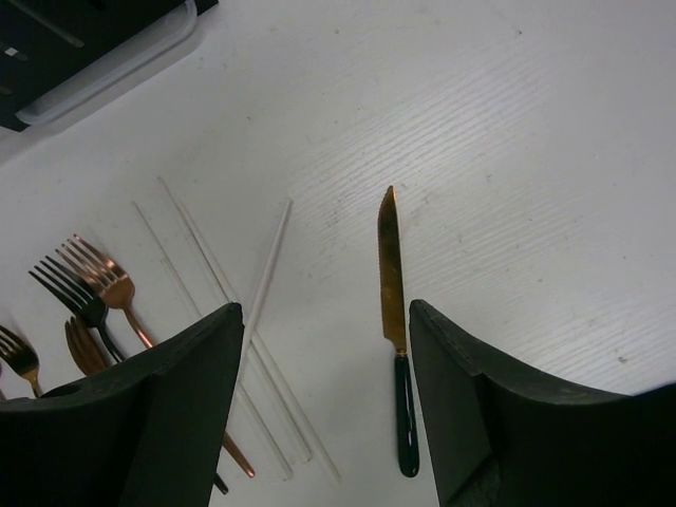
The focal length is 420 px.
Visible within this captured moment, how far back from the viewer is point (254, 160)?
301 millimetres

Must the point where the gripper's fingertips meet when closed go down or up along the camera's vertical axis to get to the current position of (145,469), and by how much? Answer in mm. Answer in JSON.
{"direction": "down", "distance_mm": 19}

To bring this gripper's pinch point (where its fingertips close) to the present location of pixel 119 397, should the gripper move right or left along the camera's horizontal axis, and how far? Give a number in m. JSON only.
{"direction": "left", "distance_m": 0.031}

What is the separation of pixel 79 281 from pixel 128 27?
0.186 metres

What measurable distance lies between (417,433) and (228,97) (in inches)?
10.77

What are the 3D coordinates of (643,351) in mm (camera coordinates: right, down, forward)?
(197, 62, 268)

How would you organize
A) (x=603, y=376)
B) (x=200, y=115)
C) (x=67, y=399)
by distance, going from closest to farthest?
(x=67, y=399)
(x=603, y=376)
(x=200, y=115)

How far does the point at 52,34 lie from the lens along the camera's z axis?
0.259 meters

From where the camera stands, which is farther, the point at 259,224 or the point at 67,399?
the point at 259,224

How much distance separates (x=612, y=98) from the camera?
271 mm

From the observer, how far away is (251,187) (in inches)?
11.85

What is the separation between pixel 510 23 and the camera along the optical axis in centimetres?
27.9

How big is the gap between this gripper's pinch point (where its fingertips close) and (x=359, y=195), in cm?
15.6

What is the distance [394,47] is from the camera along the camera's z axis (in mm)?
289

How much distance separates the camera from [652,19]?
0.879 feet

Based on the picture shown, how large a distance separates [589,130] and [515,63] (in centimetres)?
6.6

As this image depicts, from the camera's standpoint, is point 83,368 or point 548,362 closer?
point 548,362

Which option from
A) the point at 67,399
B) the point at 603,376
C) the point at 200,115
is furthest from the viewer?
the point at 200,115

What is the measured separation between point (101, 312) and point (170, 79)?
182 mm

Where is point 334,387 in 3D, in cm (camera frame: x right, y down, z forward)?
(-0.4, 9.2, 29.3)

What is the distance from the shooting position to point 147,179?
0.311 m

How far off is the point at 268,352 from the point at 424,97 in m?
0.209

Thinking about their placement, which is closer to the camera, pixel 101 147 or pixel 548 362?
pixel 548 362

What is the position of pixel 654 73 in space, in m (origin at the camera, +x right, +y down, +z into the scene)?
(0.204, -0.119, 0.267)

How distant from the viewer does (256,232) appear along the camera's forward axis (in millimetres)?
301

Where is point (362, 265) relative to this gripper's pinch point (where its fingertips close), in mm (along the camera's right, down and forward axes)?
(21, -13, 142)

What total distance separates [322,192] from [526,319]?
163mm
